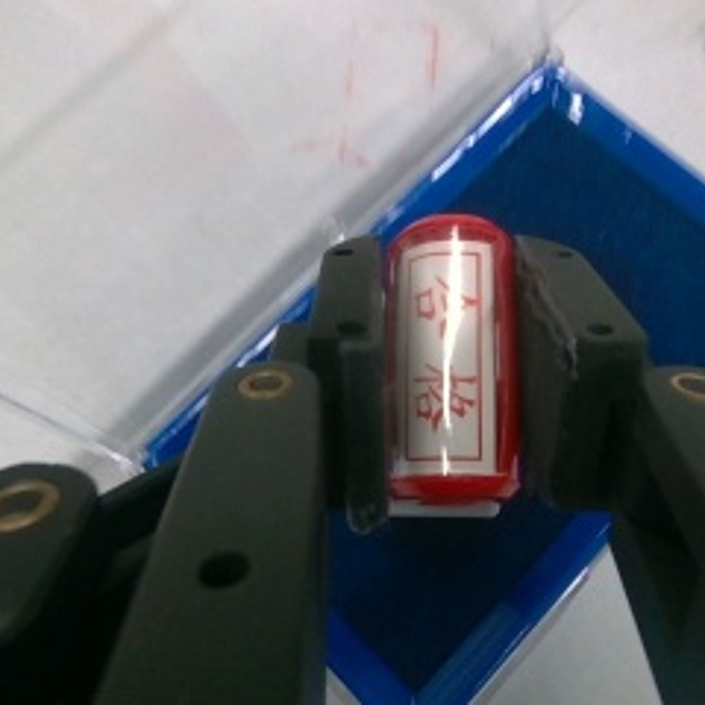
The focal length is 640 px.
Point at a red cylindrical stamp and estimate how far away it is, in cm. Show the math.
Position in the image: (450, 254)
Endpoints: (448, 215), (455, 503)
Size in pixels = √((455 − 448)² + (503 − 215)²) = 288 px
Real size ≈ 4.8 cm
Depth = focal length × real size ÷ size in pixels = 640 × 4.8 ÷ 288 = 10.7 cm
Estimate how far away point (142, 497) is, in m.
0.076
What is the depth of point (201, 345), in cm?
15.7
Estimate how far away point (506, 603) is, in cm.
12.7
